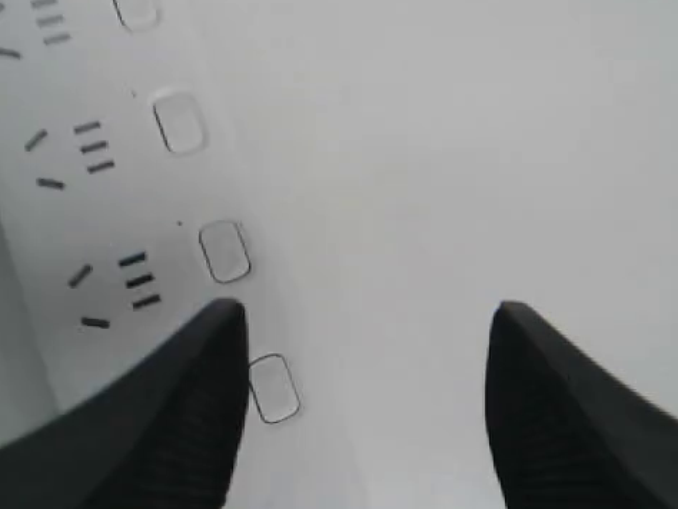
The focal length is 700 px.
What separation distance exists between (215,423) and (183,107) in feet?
0.448

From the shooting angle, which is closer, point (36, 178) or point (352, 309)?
point (36, 178)

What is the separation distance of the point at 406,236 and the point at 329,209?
29 millimetres

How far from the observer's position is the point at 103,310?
20.3 cm

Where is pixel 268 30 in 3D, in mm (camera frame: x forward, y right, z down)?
(251, -26, -81)

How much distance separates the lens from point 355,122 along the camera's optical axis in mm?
250

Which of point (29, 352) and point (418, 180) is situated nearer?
point (29, 352)

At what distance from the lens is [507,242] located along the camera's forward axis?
251 millimetres

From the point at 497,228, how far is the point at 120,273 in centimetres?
12.8

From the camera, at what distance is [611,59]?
268mm

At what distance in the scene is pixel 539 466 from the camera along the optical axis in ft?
0.313

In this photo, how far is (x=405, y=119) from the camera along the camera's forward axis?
252mm

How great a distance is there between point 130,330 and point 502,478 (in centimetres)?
12.3

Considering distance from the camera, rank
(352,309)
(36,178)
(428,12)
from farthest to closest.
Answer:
(428,12), (352,309), (36,178)

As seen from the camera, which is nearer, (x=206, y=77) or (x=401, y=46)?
(x=206, y=77)

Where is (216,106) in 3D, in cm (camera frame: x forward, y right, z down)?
(21.8, -3.8, -4.6)

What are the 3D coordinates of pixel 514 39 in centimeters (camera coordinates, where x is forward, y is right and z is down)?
(26.4, 6.7, -8.3)

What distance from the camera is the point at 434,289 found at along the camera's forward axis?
0.802 feet

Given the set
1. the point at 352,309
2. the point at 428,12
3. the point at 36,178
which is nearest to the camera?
the point at 36,178

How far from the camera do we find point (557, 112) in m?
0.261

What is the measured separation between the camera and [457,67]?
259mm

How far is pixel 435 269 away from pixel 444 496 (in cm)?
7.3
